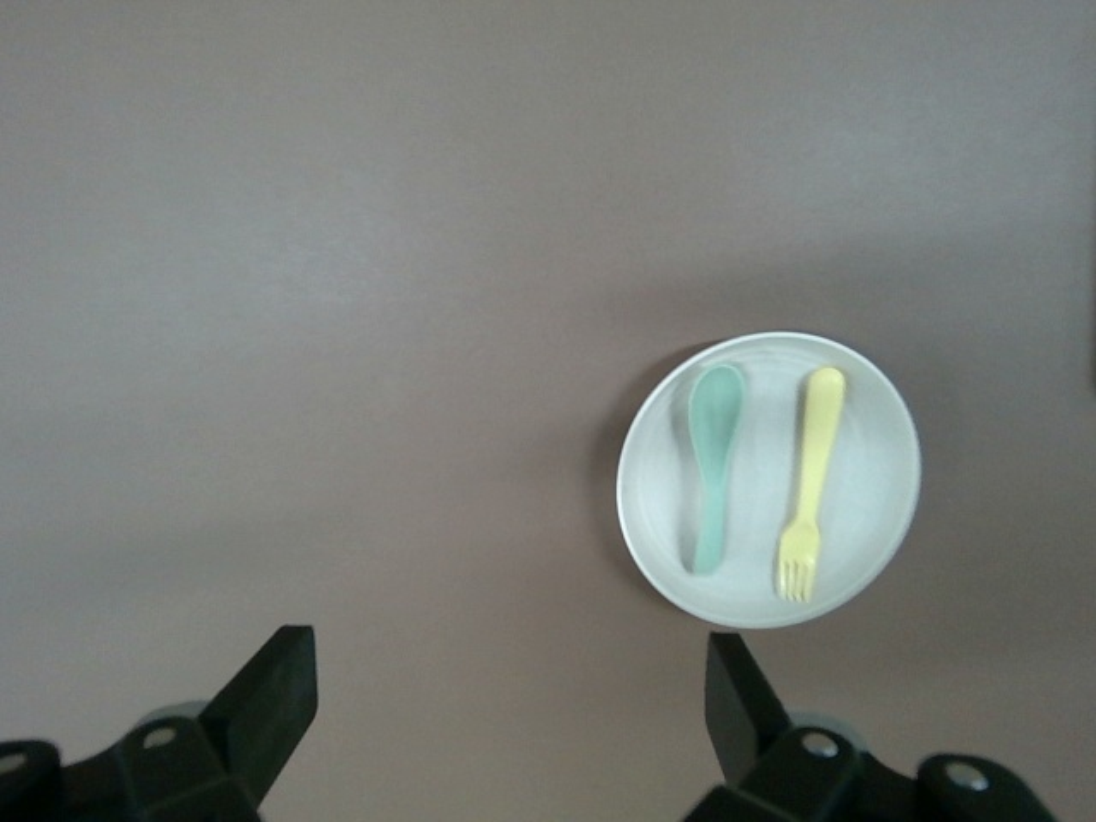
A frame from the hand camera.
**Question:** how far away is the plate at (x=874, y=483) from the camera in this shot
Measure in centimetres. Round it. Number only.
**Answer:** 45

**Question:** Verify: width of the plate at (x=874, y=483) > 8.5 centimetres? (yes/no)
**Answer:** yes

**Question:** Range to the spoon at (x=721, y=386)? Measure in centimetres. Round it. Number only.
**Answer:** 42

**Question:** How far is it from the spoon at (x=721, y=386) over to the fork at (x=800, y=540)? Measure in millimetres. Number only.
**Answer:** 125

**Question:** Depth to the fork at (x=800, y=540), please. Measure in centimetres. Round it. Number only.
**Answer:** 45

